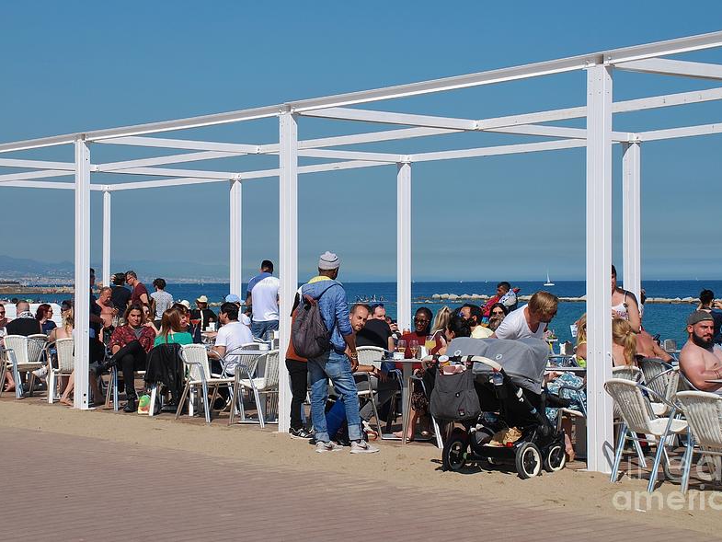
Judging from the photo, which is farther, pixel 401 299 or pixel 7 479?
pixel 401 299

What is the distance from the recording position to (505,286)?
14270mm

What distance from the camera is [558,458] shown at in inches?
301

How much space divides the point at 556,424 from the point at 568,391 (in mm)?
863

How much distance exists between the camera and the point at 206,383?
10533 mm

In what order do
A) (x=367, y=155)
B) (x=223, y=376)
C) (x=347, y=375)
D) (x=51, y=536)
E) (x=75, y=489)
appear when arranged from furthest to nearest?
(x=367, y=155) → (x=223, y=376) → (x=347, y=375) → (x=75, y=489) → (x=51, y=536)

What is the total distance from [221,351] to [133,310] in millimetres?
1230

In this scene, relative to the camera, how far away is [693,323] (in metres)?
7.98

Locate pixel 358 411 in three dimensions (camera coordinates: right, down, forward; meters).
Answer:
(-0.02, 1.07, 8.57)

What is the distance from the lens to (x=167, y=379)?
11.0 metres

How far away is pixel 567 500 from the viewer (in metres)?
6.65

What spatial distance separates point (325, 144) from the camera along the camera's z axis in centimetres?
1270

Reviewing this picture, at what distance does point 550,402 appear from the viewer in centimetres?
763

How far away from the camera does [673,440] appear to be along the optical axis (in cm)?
849

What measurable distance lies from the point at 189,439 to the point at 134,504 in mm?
2926

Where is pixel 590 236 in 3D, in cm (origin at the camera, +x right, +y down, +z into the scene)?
(155, -23, 759)

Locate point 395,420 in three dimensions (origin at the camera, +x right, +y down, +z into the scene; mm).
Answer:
(333, 1430, 10725)

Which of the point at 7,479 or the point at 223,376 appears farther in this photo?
the point at 223,376

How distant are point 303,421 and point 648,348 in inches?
117

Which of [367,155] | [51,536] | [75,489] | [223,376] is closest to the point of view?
[51,536]

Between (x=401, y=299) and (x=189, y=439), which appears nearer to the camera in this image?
(x=189, y=439)

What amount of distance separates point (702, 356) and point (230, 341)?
5.02 meters

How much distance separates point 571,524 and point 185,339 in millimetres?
5847
